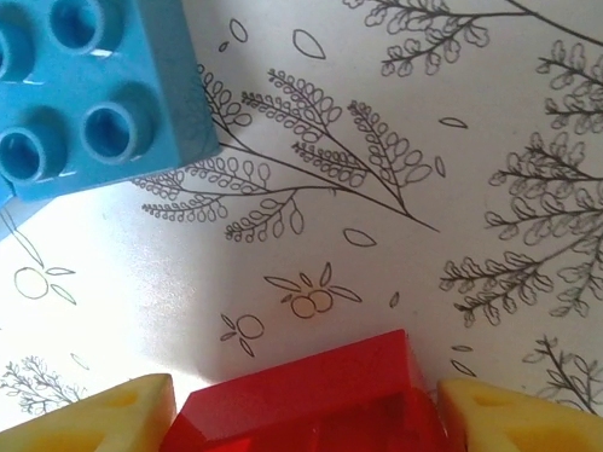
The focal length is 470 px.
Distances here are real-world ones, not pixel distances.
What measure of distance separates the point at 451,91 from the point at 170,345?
7.8cm

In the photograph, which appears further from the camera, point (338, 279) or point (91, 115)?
point (338, 279)

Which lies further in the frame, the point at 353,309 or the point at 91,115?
the point at 353,309

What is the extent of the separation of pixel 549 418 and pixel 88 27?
0.301 ft

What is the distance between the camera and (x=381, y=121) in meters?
0.09

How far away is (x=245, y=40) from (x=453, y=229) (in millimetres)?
52

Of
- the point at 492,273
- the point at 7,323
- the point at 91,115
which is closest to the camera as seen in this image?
the point at 91,115

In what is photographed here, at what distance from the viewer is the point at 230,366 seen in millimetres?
104

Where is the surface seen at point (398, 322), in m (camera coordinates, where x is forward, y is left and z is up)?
(0.095, -0.019, -0.019)

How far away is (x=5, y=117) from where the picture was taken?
0.08m

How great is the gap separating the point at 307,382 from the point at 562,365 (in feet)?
0.16

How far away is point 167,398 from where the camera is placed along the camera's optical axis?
0.08 meters

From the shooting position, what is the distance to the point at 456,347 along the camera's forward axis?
94mm

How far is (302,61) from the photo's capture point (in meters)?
0.09

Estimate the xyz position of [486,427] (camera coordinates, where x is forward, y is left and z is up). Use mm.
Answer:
(69, -27, -30)

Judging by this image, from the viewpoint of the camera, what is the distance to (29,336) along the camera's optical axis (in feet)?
0.37

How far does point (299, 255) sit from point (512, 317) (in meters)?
0.04

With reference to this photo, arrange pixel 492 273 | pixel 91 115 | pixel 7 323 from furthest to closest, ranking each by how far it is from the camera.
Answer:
pixel 7 323, pixel 492 273, pixel 91 115

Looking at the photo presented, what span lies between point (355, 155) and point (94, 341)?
0.241 ft

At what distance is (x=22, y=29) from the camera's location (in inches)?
2.80

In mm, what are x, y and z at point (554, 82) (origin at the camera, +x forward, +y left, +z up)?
(79, -43, 24)

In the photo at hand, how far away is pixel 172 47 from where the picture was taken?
0.08 metres
